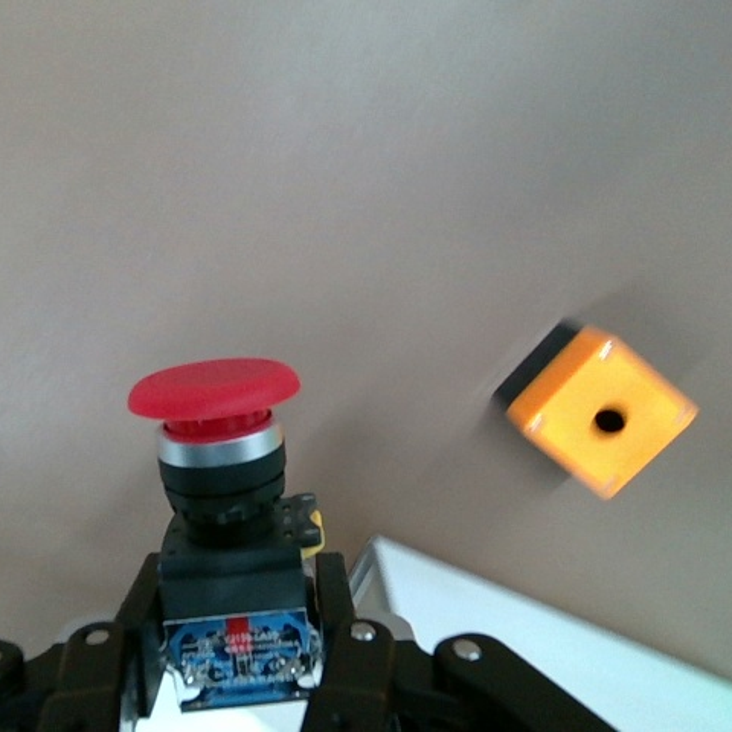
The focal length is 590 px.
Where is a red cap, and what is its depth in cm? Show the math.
Pixel: (214, 389)
Endpoints: (128, 404), (290, 397)
Apparent size = √((290 - 128)² + (404 - 397)²) = 162 px
Actual size ≈ 3.8 cm
Distance = focal length × actual size / apparent size = 590 × 3.8 / 162 = 13.8 cm
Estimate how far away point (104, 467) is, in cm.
44.3
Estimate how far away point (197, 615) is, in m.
0.137
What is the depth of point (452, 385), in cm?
41.8
